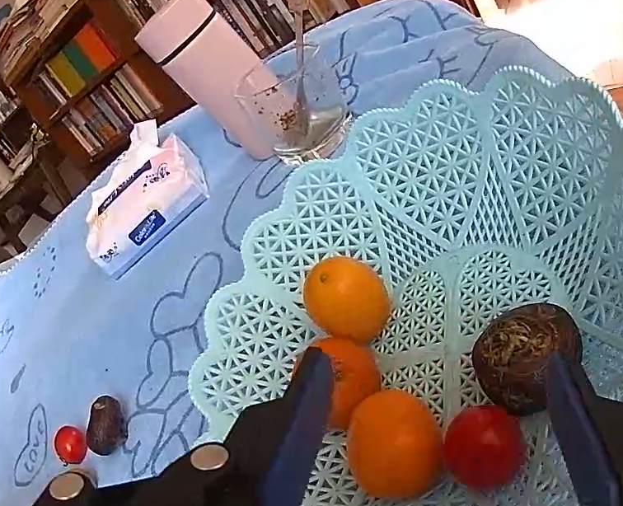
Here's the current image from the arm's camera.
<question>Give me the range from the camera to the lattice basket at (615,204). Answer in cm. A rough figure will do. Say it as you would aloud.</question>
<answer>Fifteen centimetres.</answer>
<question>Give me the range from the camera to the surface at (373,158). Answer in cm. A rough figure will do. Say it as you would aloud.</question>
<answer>Twenty-five centimetres.</answer>
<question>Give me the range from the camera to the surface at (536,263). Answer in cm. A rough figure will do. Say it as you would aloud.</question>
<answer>Nineteen centimetres.</answer>
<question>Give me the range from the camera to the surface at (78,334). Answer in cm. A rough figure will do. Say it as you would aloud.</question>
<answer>Forty-four centimetres.</answer>
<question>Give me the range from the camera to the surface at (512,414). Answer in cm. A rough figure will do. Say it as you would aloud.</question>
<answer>Sixteen centimetres.</answer>
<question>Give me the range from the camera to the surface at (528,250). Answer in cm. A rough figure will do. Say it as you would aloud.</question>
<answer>Twenty centimetres.</answer>
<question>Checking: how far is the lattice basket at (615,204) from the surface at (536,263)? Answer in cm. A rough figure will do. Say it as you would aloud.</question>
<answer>Five centimetres.</answer>
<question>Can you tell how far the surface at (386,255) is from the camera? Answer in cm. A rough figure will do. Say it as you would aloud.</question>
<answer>Twenty-five centimetres.</answer>
